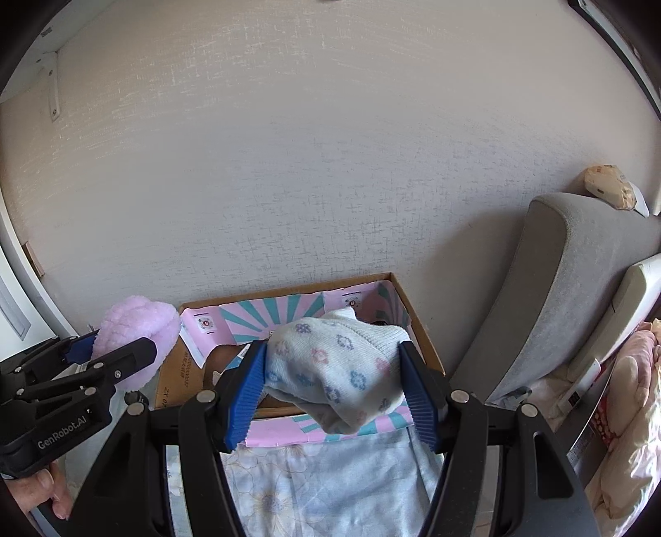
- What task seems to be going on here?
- Rolled socks seem to be being moved into or out of an open cardboard box using grippers.
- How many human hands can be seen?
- One
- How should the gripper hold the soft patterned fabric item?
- Gently but firmly, without snagging it
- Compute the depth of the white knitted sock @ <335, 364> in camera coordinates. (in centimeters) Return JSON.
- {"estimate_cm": 9.9}
